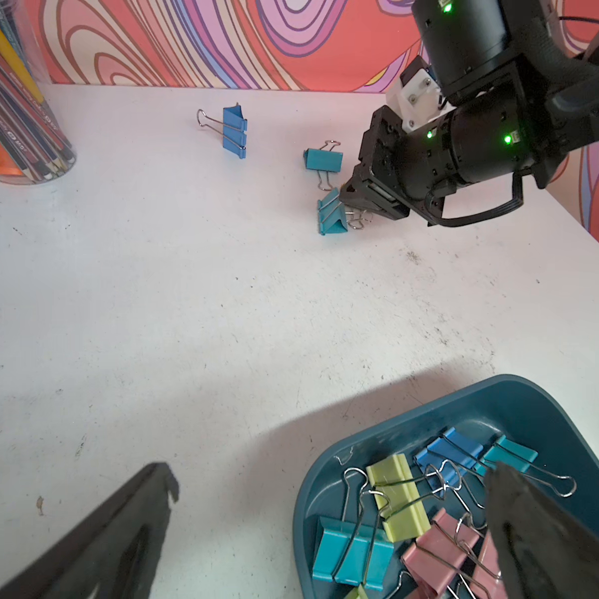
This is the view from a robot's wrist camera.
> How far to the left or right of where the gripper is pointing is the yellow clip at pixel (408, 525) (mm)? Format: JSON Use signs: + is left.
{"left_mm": -59}
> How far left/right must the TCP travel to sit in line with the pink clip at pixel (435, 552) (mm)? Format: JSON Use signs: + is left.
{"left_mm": -80}
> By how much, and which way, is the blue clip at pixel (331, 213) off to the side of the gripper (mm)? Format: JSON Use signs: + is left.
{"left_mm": -9}
